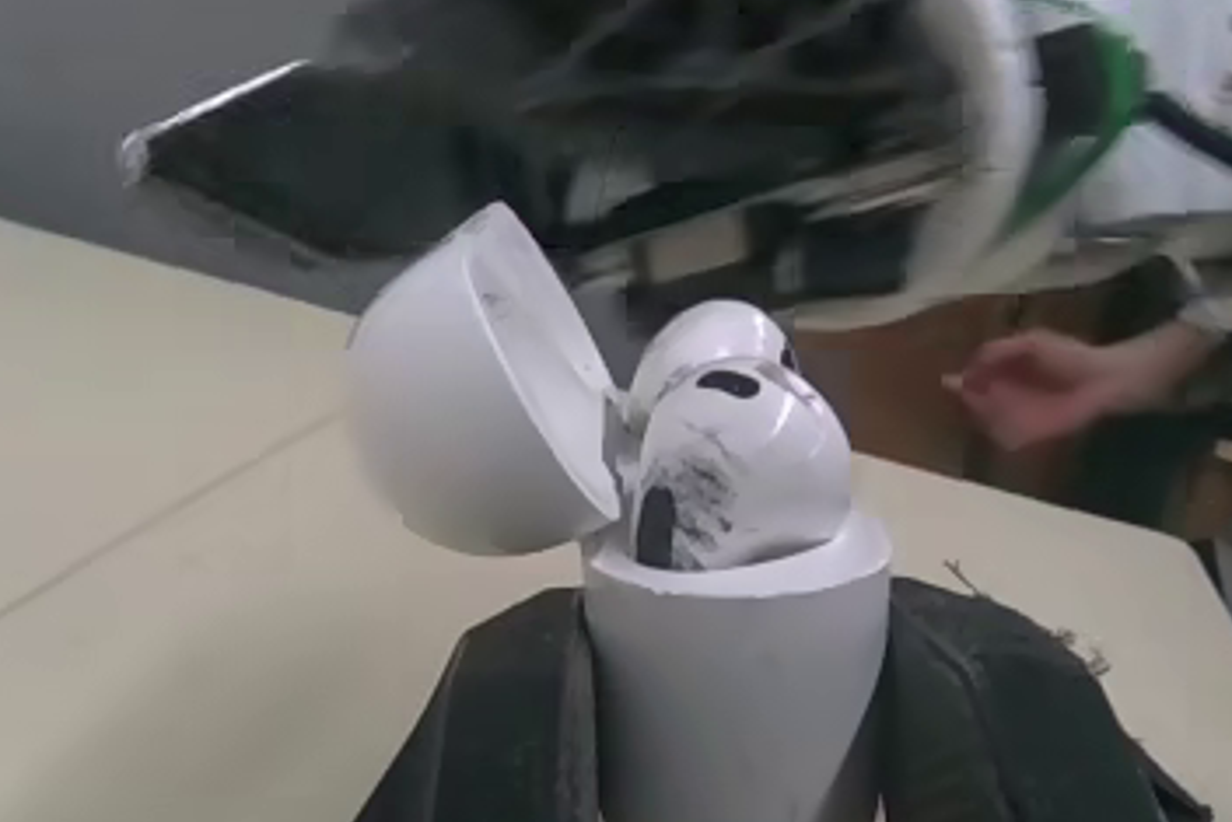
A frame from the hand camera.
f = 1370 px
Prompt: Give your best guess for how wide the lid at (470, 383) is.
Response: roughly 1.8 cm

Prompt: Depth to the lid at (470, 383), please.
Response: Around 8.5 cm.

